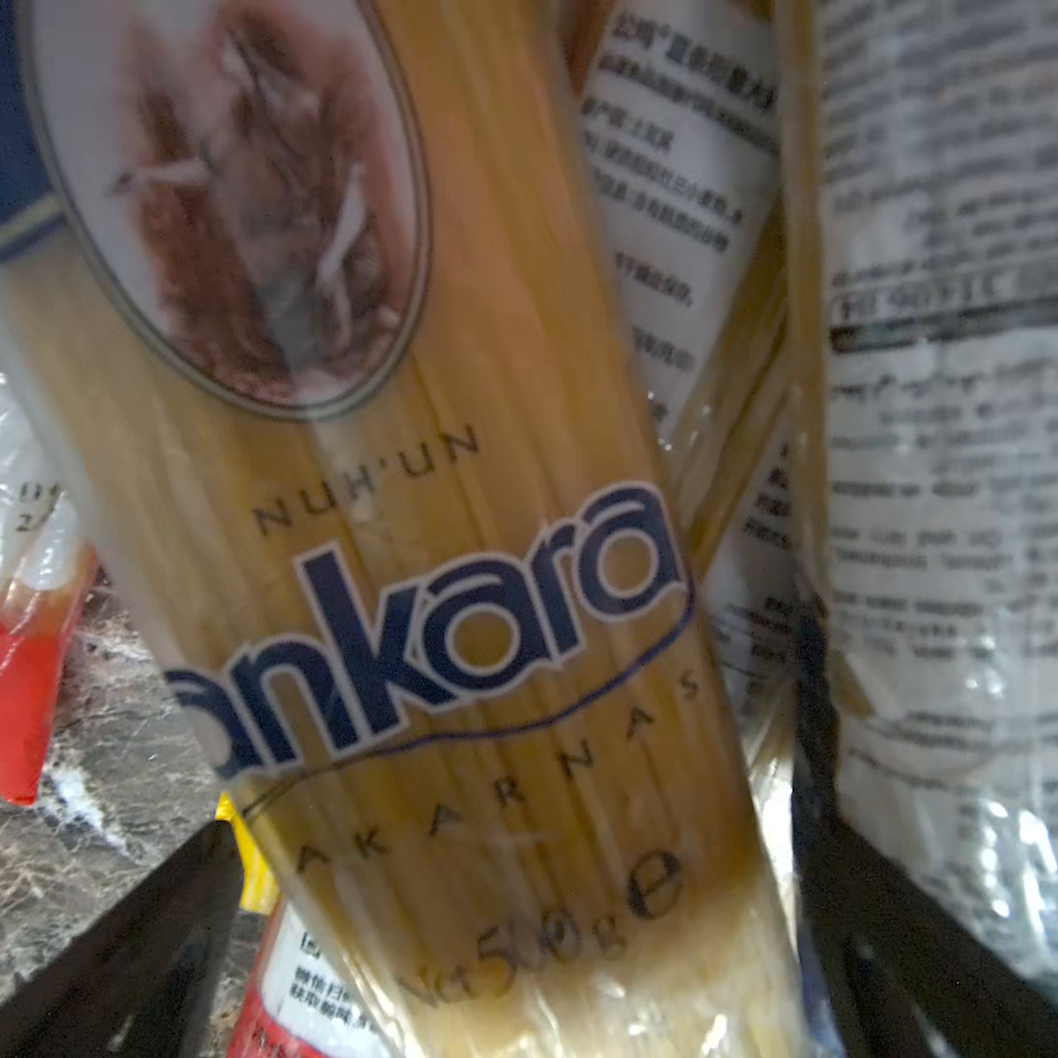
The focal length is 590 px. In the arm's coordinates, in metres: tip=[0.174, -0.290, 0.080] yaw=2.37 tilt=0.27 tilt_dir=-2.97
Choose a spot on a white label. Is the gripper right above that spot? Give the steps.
White label: at (677, 104)
Where the gripper would land: (518, 848)
Error right in the picture ~ 0.027 m
Error up in the picture ~ 0.104 m
Picture right, in the arm's axes = (cos(yaw), sin(yaw)) = (cos(2.37), sin(2.37)) = (-0.717, 0.697)
Picture up, in the arm's axes = (-sin(yaw), cos(yaw)) = (-0.697, -0.717)
Move = error right * picture right + error up * picture up = 0.027 * (-0.717, 0.697) + 0.104 * (-0.697, -0.717) = (-0.092, -0.056) m
Target = tip + move = (0.174, -0.290) + (-0.092, -0.056) = (0.082, -0.346) m
Length of the move = sqrt((-0.092)**2 + (-0.056)**2) = 0.108 m
Lined up (within 0.02 m)? 0.108 >= 0.02, so no
